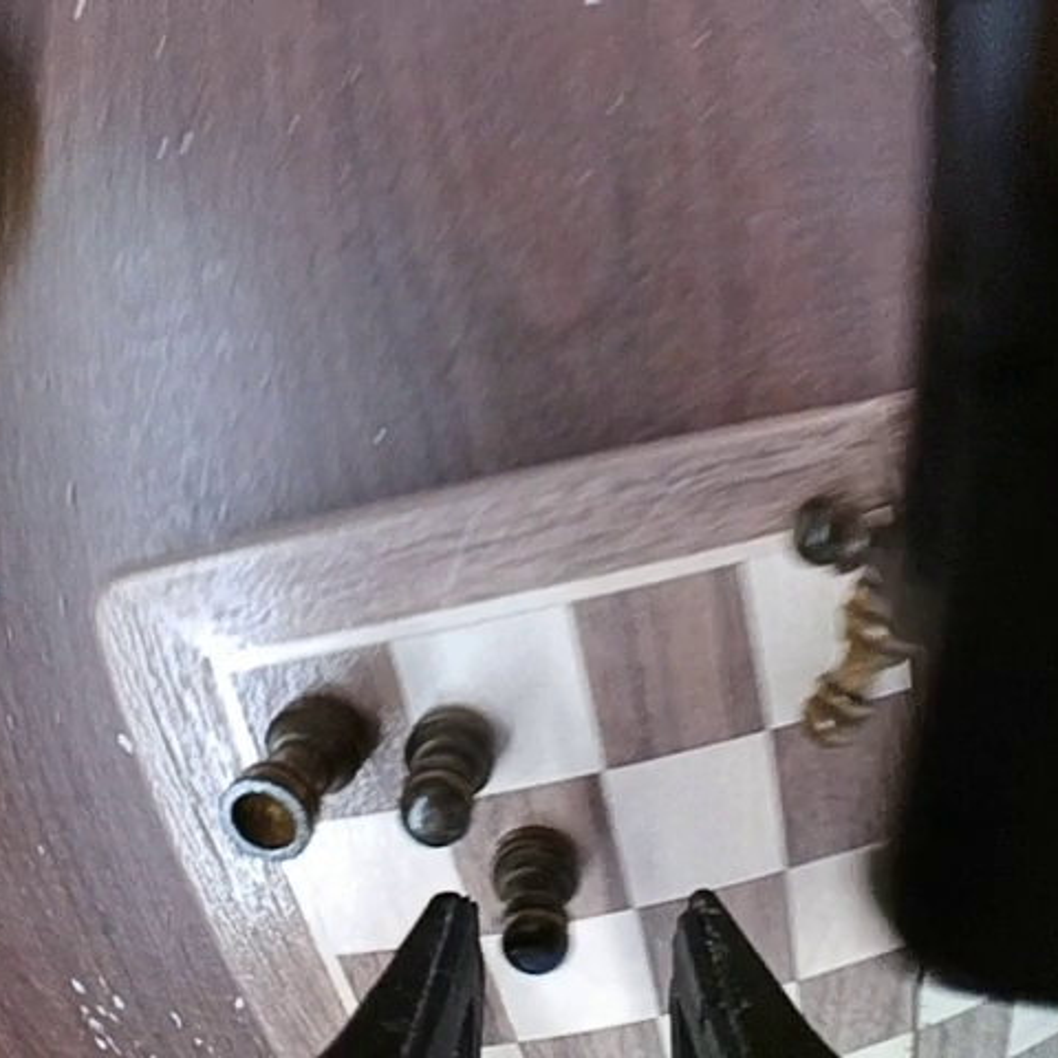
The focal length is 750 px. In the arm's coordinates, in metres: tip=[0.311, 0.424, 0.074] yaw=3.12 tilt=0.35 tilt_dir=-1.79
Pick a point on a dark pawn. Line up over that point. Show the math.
Dark pawn: pixel (452, 739)
Where the gripper would land: (561, 821)
Offset right in the picture ≈ -0.016 m
Offset up in the picture ≈ 0.020 m
Picture right, in the arm's axes = (cos(yaw), sin(yaw)) = (cos(3.12), sin(3.12)) = (-1.000, 0.022)
Picture up, in the arm's axes = (-sin(yaw), cos(yaw)) = (-0.022, -1.000)
Move = offset right · picture right + offset up · picture up = -0.016 · (-1.000, 0.022) + 0.020 · (-0.022, -1.000) = (0.016, -0.020) m
New position = tip + move = (0.311, 0.424) + (0.016, -0.020) = (0.327, 0.404) m
Distance to move = √(0.016² + (-0.020)²) = 0.026 m
Lined up before moving (within 0.02 m)? 0.026 ≥ 0.02, so no
